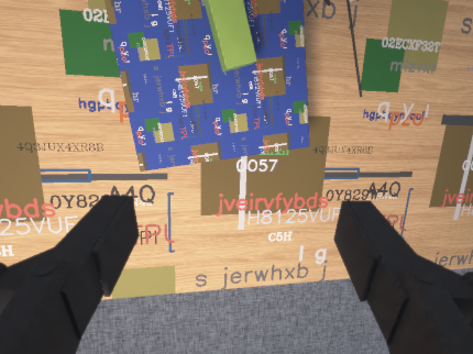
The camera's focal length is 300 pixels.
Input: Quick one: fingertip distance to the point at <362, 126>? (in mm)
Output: approximately 362 mm
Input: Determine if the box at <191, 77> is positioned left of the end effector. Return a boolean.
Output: true
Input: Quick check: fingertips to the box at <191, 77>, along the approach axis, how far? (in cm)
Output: approximately 21.8 cm
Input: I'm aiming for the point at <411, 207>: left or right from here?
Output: right
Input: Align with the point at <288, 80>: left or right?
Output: right
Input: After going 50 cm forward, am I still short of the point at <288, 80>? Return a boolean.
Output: false
